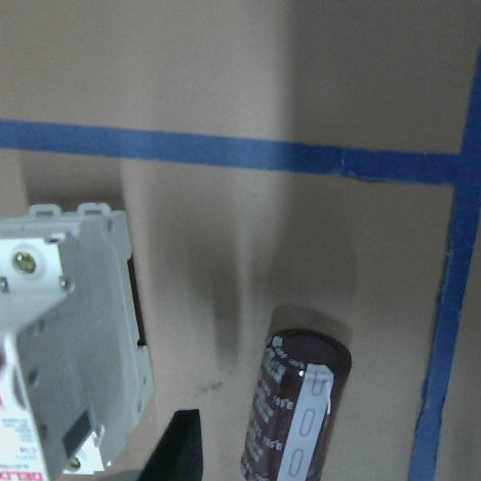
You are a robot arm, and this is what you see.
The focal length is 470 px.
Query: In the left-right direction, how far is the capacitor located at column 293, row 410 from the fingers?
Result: It's 16 mm left.
